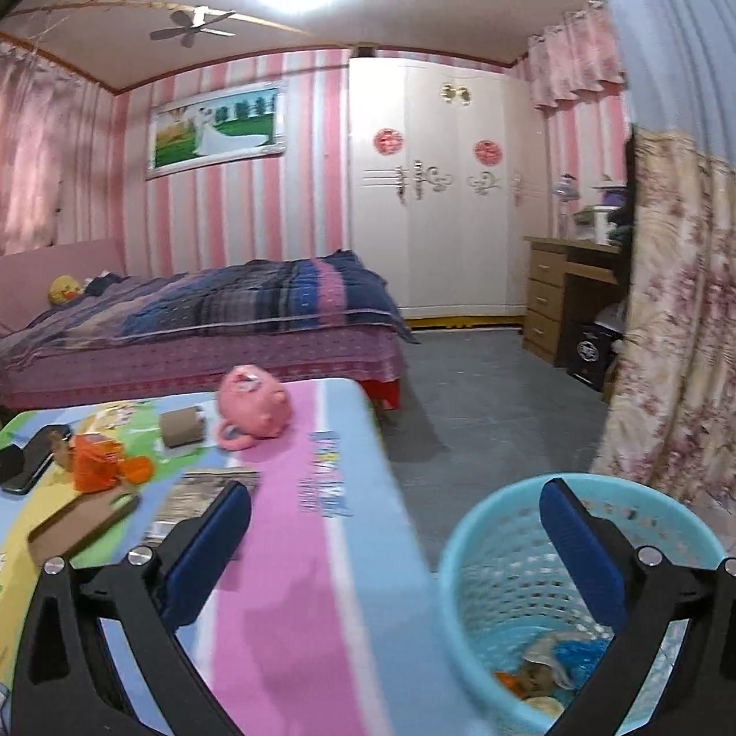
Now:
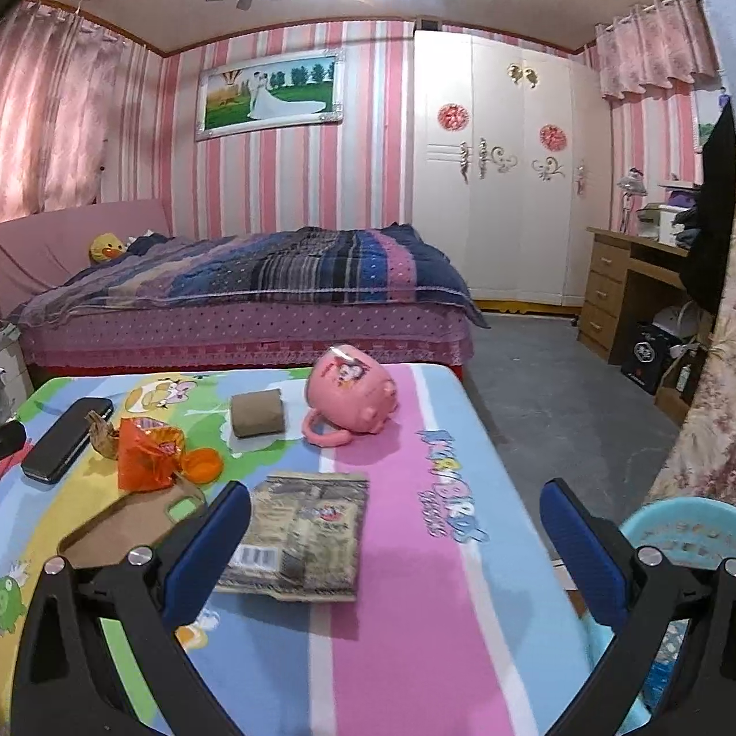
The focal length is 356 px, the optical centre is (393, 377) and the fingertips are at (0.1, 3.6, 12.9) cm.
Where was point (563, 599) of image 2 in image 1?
[416, 559]
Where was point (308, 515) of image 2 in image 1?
[207, 497]
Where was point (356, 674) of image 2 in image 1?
[234, 616]
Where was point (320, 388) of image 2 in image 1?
[227, 401]
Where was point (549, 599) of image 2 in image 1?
[403, 558]
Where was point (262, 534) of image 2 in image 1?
[173, 512]
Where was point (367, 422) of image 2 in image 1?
[264, 427]
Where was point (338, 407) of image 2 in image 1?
[241, 416]
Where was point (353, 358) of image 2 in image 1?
[254, 375]
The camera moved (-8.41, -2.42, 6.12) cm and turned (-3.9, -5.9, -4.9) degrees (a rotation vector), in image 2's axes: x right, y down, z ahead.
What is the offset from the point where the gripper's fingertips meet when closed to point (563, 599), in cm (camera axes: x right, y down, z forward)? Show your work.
Match in image 1: (416, 559)
Lens distortion: too large to triangulate
Depth by eye ≈ 18.9 cm
Right of the camera ≈ 11.7 cm
Down from the camera ≈ 15.3 cm
From the fingertips = (right, down, depth) − fingertips = (11.7, 15.3, 18.9) − (0.1, 3.6, 12.9) = (11.6, 11.7, 6.0) cm
Is that point where the fingertips would close? no
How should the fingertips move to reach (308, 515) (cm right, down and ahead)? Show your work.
Match in image 1: (207, 497)
Lens distortion: too large to triangulate
Depth by eye ≈ 23.5 cm
Right of the camera ≈ -6.0 cm
Down from the camera ≈ 9.8 cm
From the fingertips = (right, down, depth) − fingertips = (-6.0, 9.8, 23.5) − (0.1, 3.6, 12.9) = (-6.1, 6.2, 10.6) cm
Is that point where the fingertips would close? no
